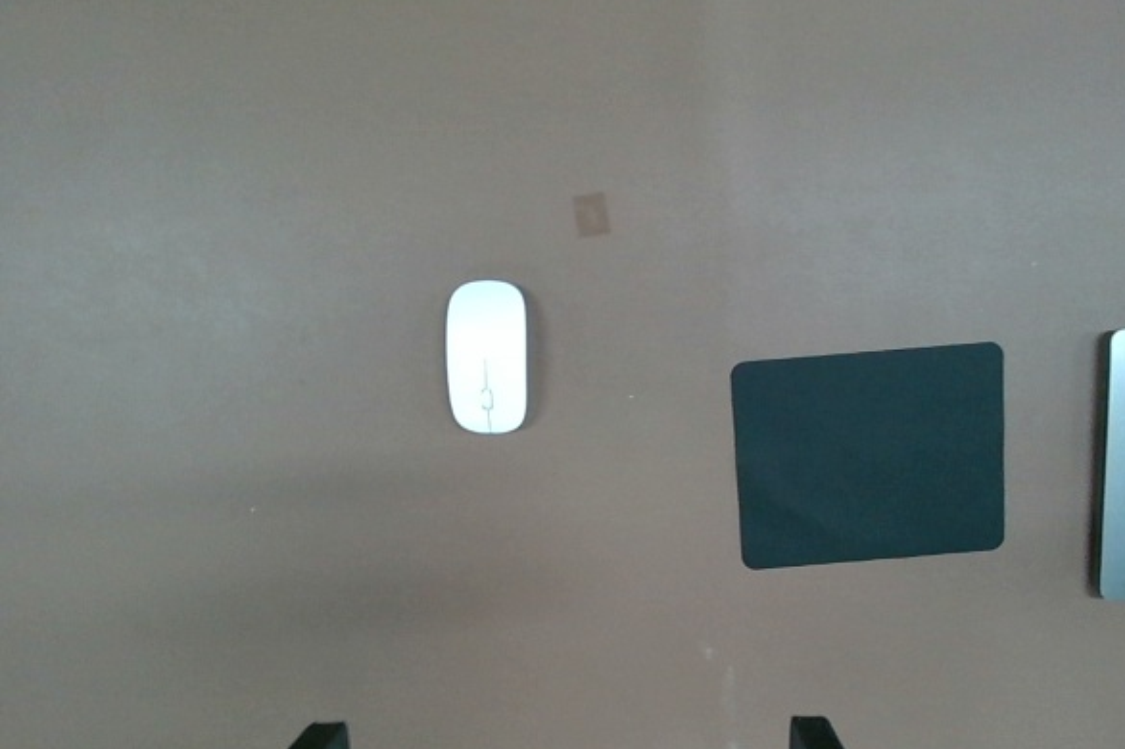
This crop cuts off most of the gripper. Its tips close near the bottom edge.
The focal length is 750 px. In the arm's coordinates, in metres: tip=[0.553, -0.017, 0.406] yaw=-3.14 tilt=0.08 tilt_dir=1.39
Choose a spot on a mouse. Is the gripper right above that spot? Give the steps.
Mouse: pixel (488, 327)
Spot straight below the gripper: (614, 446)
Offset right in the picture ≈ -0.090 m
Offset up in the picture ≈ 0.091 m
Picture right, in the arm's axes = (cos(yaw), sin(yaw)) = (cos(-3.14), sin(-3.14)) = (-1.000, -0.002)
Picture up, in the arm's axes = (-sin(yaw), cos(yaw)) = (0.002, -1.000)
Move = offset right × picture right + offset up × picture up = -0.090 × (-1.000, -0.002) + 0.091 × (0.002, -1.000) = (0.090, -0.091) m
Target = tip + move = (0.553, -0.017) + (0.090, -0.091) = (0.643, -0.108) m
Length of the move = √(0.090² + (-0.091)²) = 0.128 m
Lined up (within 0.02 m)? 0.128 ≥ 0.02, so no
